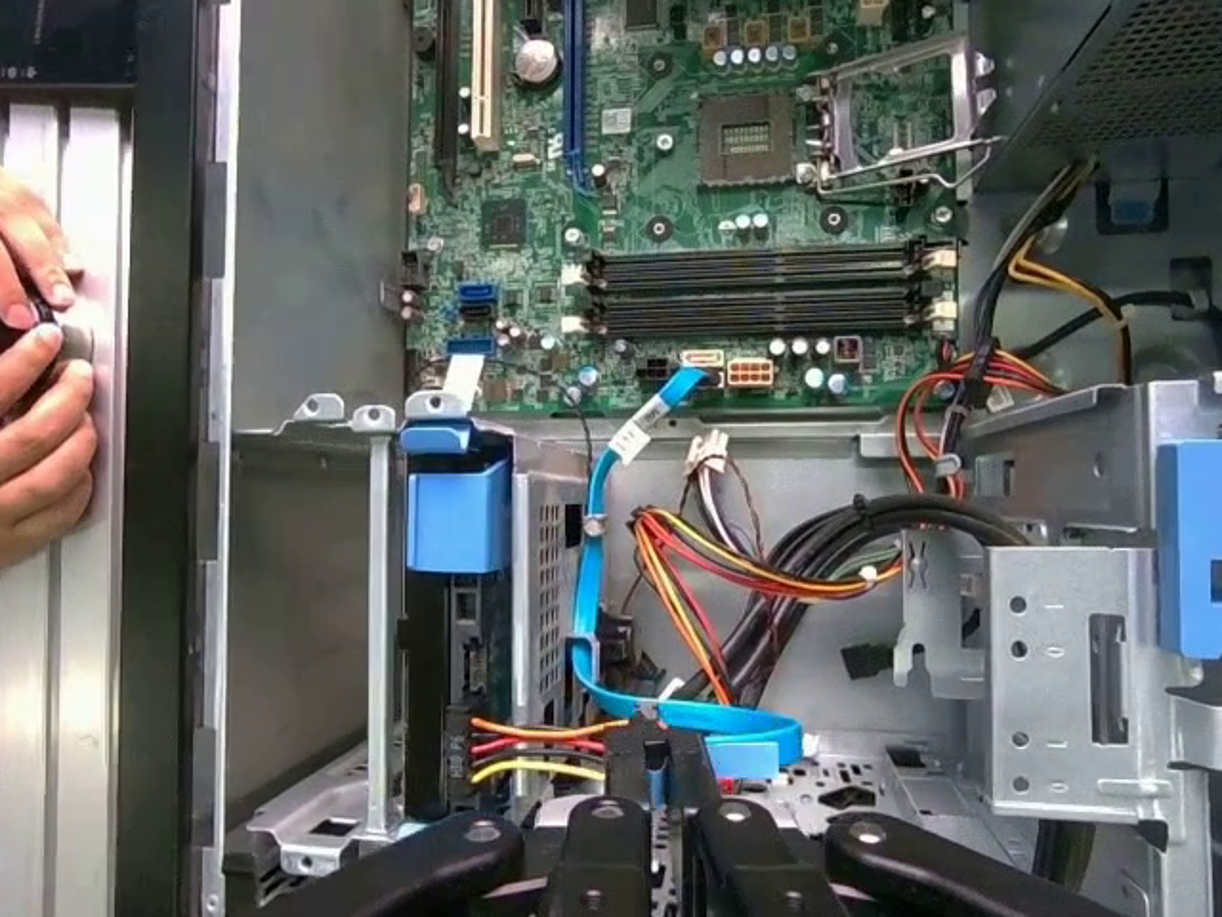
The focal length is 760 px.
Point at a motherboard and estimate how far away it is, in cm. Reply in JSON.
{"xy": [625, 218], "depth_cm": 33.8}
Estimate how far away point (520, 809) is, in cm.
21.0
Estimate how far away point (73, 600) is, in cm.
40.4
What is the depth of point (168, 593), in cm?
19.5
